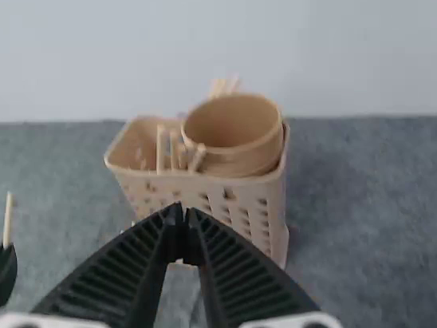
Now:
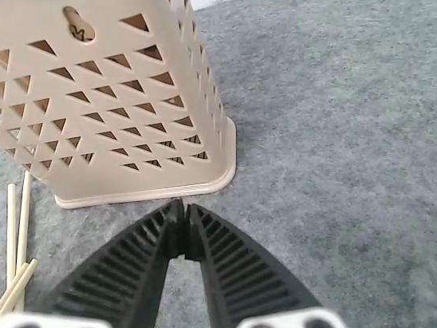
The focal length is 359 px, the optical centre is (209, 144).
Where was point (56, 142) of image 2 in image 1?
hidden
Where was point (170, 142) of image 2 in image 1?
hidden
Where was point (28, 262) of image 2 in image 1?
hidden
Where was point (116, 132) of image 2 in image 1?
hidden
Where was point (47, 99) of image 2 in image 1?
hidden
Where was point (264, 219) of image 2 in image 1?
hidden
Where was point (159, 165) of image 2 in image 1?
hidden
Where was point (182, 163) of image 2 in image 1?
hidden
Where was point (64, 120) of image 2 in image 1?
hidden
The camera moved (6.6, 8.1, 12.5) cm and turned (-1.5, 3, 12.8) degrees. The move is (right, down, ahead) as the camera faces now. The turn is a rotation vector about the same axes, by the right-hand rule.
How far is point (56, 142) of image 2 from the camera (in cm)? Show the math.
In image 1: hidden, so can't triangulate
Depth by eye ~ 22.1 cm
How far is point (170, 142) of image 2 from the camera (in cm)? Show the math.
In image 1: hidden, so can't triangulate
Depth by eye ~ 21.8 cm
